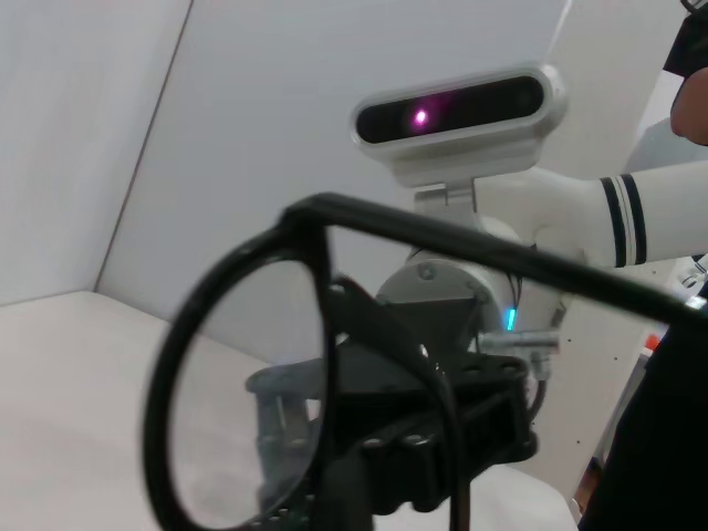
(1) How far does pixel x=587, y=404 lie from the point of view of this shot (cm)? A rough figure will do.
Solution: ~175 centimetres
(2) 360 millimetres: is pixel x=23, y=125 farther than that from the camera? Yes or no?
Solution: yes
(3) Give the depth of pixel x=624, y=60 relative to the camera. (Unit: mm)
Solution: ~1722 millimetres
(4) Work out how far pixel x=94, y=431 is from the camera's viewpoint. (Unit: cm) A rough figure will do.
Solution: ~48 centimetres
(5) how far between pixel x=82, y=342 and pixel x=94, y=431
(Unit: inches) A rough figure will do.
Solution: ~7 inches
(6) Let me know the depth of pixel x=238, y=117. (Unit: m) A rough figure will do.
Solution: ~0.77 metres
